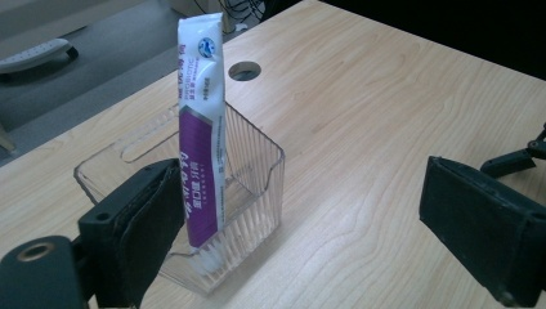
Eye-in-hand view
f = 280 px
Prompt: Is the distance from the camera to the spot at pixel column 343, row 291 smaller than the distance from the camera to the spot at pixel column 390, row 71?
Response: Yes

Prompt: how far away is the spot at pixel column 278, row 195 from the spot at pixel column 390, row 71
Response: Roughly 29.7 centimeters

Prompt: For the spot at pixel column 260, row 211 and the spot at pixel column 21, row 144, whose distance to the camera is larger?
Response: The spot at pixel column 21, row 144

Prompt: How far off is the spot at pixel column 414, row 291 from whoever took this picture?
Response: Roughly 22.8 centimeters

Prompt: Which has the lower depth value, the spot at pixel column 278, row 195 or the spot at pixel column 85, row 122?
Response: The spot at pixel column 278, row 195

